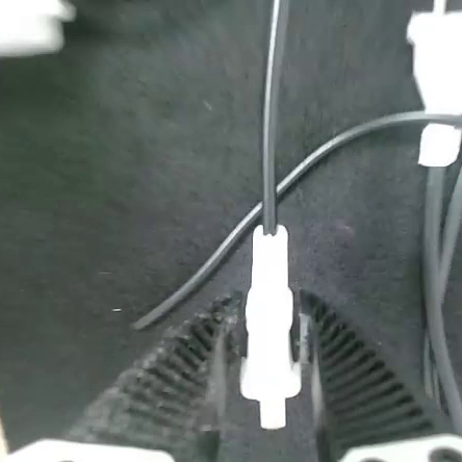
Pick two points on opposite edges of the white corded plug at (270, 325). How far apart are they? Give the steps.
Actual size ≈ 4.9 cm
Opposite edges: (270, 235), (270, 428)
Size in pixels = 428 - 235 = 193 px
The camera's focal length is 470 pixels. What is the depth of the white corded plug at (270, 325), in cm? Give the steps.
Depth = focal length * actual size / size in pixels = 470 * 4.9 / 193 = 11.9 cm
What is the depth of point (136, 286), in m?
0.162
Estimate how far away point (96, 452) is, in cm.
7.6
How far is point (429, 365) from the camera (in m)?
0.167
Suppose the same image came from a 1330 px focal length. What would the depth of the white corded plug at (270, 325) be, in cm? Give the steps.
Depth = focal length * actual size / size in pixels = 1330 * 4.9 / 193 = 33.8 cm
